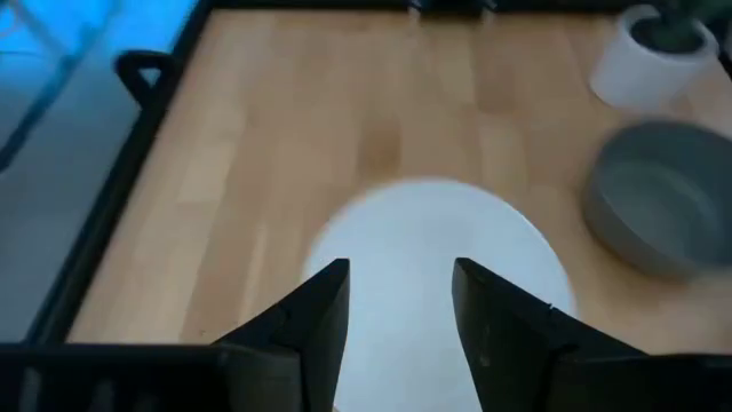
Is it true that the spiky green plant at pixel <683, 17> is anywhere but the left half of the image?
Yes.

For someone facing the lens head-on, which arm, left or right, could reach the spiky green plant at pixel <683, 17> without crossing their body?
Left.

